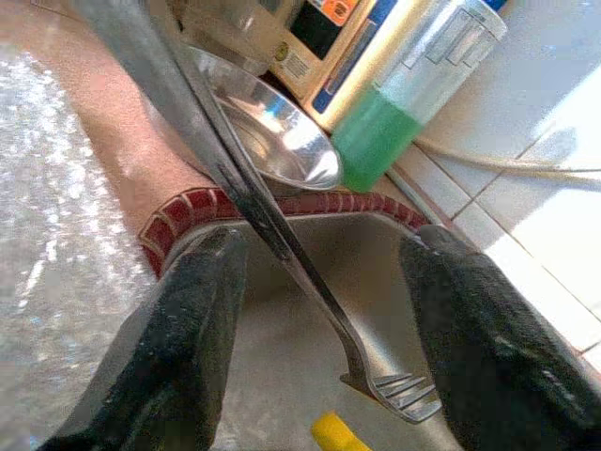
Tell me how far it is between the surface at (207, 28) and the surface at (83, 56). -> roughly 165 mm
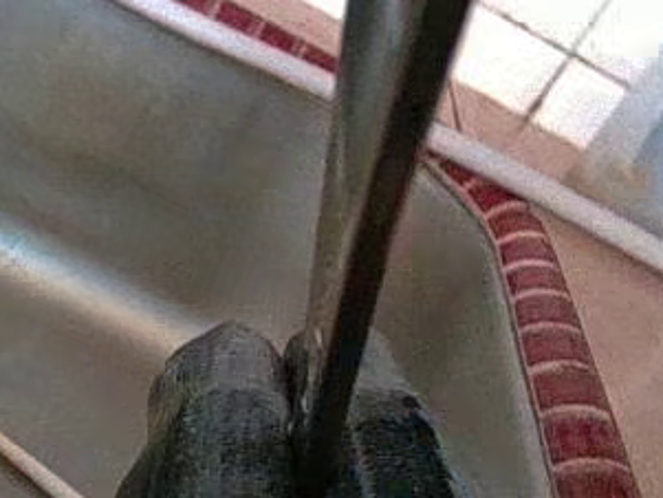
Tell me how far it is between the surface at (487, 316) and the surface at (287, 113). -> roughly 114 mm
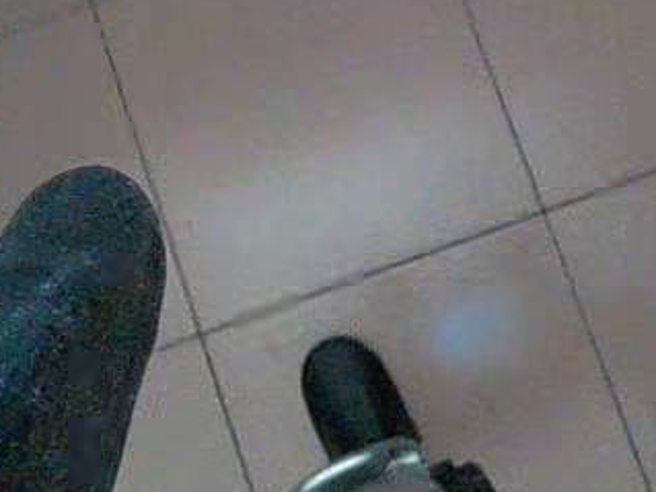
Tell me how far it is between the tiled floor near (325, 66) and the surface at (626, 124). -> roughly 246 mm
